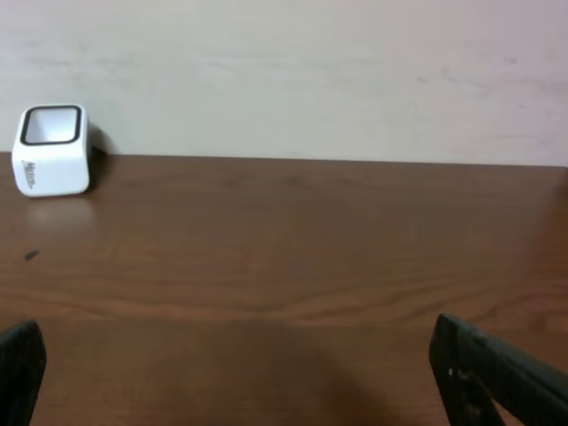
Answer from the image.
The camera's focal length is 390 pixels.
If the white barcode scanner were knocked straight sideways toward the closer of the photo's left and right edges, which edge would it head for, left or right? Return JSON.
Answer: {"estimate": "left"}
Which way, right or left, should you tell someone standing in front of the camera and facing it to turn so the white barcode scanner is straight ahead? Return JSON.
Answer: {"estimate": "right"}
